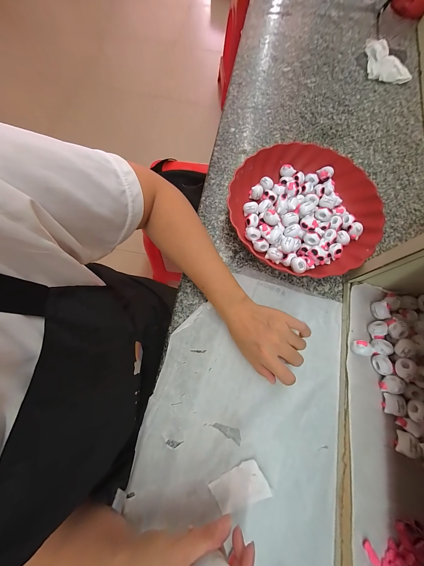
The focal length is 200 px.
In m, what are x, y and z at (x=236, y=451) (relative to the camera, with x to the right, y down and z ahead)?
(0.032, 0.218, 0.263)

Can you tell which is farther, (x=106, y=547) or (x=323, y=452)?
(x=323, y=452)

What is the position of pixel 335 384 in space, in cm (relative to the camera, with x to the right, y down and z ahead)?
(17.6, 14.5, 29.1)

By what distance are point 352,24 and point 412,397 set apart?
3.002 ft

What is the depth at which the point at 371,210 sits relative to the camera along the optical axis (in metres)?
0.34

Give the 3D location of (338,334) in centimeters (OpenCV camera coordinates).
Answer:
(19.3, 7.8, 31.0)

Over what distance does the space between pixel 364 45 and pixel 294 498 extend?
96.3cm

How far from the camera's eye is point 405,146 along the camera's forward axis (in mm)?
433

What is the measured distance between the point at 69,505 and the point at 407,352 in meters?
0.41

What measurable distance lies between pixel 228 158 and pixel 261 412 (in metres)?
0.45

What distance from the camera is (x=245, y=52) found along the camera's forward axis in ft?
1.70

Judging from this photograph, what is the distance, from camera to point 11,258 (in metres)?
0.14

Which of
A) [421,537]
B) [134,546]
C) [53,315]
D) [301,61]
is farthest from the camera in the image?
[301,61]

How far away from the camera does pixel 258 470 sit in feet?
0.84

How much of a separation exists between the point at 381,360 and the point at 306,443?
0.490 feet

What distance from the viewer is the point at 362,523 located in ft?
0.78

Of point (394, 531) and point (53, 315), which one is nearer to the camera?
point (53, 315)

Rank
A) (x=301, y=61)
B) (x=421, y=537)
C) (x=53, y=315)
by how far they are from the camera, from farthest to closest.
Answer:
(x=301, y=61)
(x=421, y=537)
(x=53, y=315)

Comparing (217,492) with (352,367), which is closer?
(217,492)

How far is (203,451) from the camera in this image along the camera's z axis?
0.863ft

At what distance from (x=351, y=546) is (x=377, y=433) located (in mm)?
121

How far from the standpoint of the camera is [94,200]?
0.611ft

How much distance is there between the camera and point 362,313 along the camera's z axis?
11.98 inches
